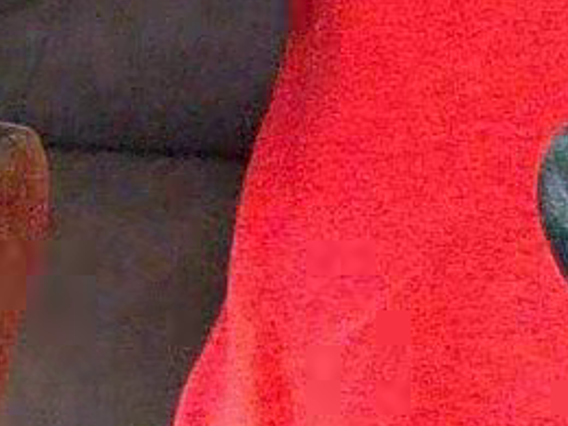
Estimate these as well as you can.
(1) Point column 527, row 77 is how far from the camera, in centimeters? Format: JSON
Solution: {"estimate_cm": 41.1}
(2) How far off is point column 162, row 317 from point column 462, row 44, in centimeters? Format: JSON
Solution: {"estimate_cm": 20.5}
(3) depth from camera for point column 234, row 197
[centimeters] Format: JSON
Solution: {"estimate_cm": 53.7}
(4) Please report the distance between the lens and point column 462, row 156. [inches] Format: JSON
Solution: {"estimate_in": 15.5}
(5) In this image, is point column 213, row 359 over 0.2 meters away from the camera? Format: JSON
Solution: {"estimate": true}
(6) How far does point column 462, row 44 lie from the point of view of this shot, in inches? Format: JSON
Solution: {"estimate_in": 16.9}
